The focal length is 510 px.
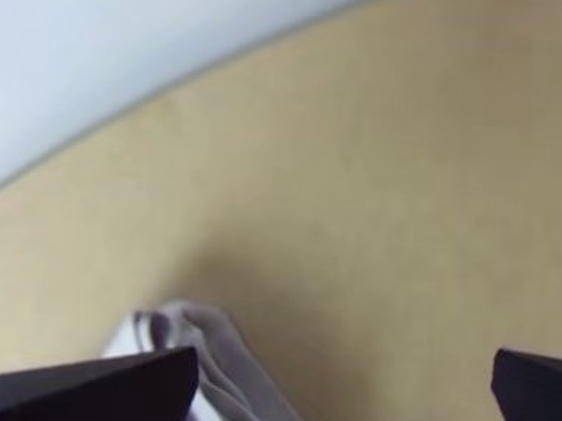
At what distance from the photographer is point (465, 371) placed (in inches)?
9.89

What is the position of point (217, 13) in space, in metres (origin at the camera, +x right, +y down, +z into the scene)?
(-0.051, -0.149, 0.364)

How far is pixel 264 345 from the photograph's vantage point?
278mm

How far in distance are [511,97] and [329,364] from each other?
22.0 centimetres

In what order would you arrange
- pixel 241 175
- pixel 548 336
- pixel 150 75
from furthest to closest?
1. pixel 150 75
2. pixel 241 175
3. pixel 548 336

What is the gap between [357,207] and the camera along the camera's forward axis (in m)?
0.306

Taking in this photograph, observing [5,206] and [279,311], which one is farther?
[5,206]

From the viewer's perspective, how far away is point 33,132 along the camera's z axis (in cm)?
36.3

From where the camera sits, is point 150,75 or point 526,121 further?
point 150,75

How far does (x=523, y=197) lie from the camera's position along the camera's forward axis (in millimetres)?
290

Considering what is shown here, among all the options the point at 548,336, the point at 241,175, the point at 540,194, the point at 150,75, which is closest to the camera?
the point at 548,336

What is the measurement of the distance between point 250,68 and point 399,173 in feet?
0.464

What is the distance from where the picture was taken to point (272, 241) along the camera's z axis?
1.002ft

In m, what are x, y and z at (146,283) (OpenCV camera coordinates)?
(-0.085, 0.045, 0.308)

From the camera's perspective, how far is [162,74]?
387 millimetres

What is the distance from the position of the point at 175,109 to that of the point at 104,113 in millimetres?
69

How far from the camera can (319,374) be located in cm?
26.6

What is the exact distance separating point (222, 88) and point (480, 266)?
219 mm

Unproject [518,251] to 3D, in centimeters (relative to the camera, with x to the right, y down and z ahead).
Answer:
(13.9, 2.4, 27.5)

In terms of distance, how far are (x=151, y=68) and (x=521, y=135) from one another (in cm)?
27.6

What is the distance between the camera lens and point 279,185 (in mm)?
322

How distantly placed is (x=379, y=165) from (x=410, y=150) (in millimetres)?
23
